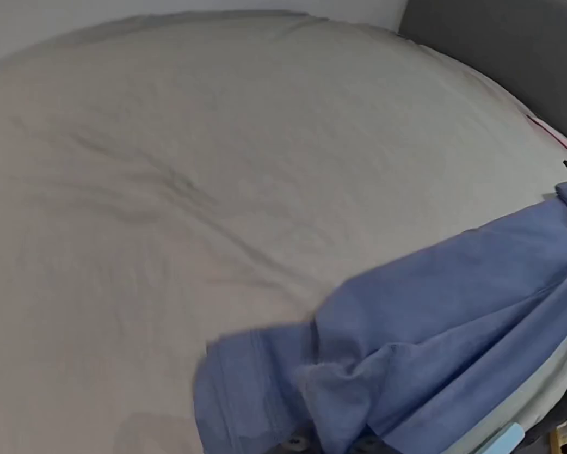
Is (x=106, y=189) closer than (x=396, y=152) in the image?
Yes

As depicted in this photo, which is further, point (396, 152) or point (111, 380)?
point (396, 152)

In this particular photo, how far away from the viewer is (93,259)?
0.21 meters

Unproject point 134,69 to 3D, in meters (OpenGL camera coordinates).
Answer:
(-0.290, 0.309, -0.516)

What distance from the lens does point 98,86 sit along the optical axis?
45.4 cm

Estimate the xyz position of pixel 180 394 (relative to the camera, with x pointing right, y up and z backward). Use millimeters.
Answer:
(-63, -92, -156)

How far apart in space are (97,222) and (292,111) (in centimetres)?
28.7

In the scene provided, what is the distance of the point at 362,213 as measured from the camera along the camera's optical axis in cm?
28.4

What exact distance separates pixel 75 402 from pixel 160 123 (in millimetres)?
317

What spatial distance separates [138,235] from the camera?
9.20 inches

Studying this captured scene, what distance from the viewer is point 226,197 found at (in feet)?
0.90

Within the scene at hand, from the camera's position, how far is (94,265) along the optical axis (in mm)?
210

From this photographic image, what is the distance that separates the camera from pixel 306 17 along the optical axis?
116.8cm

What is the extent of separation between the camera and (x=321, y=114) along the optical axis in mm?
426

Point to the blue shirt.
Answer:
(424,351)

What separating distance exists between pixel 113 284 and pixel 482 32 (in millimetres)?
1497

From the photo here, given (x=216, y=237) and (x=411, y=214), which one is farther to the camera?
(x=411, y=214)

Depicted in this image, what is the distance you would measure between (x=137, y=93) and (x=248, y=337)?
1.406ft
